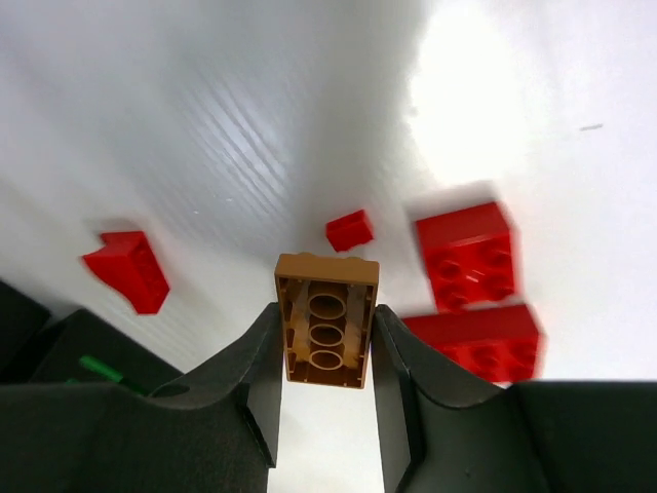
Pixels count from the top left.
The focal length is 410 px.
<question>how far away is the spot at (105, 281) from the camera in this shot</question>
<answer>About 0.156 meters</answer>
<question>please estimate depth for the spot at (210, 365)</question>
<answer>About 0.088 meters</answer>
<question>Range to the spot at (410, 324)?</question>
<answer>About 0.183 meters</answer>
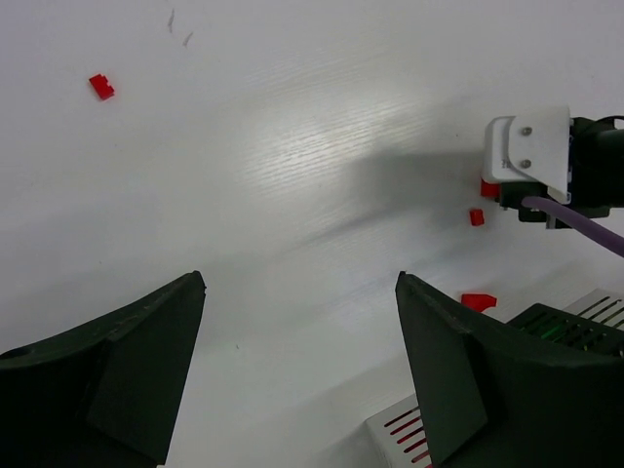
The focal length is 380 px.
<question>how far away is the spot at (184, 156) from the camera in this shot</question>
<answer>About 0.312 meters</answer>
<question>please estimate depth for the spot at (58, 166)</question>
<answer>About 0.288 meters</answer>
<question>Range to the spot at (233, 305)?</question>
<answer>About 0.336 meters</answer>
